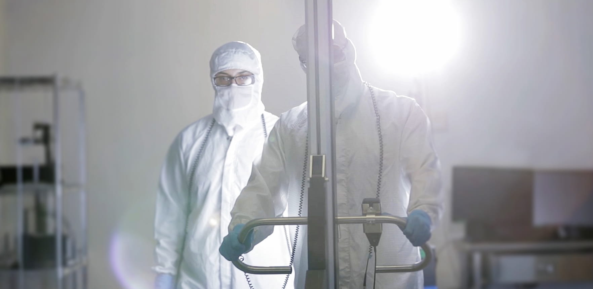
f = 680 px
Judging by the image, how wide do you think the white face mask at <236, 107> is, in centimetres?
18.0 centimetres.

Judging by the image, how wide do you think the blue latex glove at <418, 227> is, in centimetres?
9.6 centimetres.

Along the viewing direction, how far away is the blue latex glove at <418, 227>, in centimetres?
247.3 centimetres.

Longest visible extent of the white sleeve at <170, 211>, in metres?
0.504 metres.

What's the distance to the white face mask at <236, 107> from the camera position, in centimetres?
252.1 centimetres.

